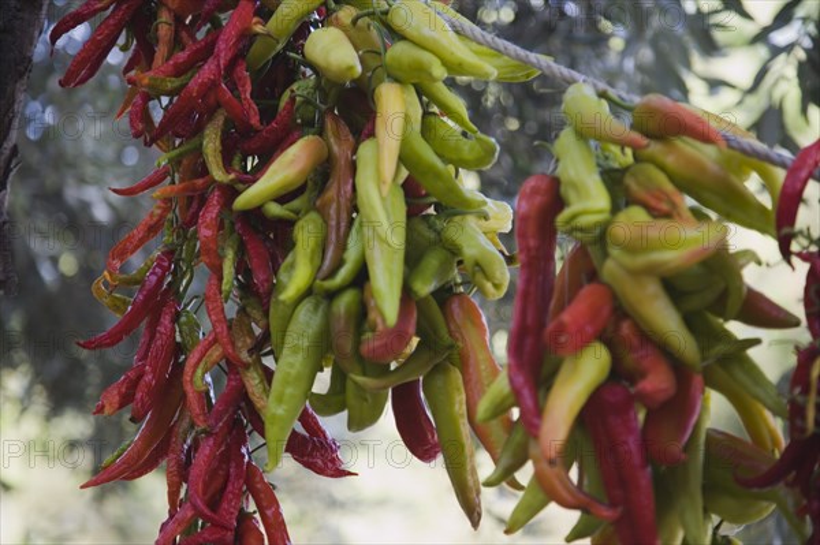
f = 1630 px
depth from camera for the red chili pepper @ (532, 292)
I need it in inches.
35.9 inches

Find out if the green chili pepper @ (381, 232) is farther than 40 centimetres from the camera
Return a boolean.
true

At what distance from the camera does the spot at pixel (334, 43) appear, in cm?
103.1 centimetres

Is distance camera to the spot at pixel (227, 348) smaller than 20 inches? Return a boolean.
false

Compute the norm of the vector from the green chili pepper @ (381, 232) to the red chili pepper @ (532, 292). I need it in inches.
4.4 inches

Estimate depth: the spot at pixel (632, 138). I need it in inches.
36.2 inches

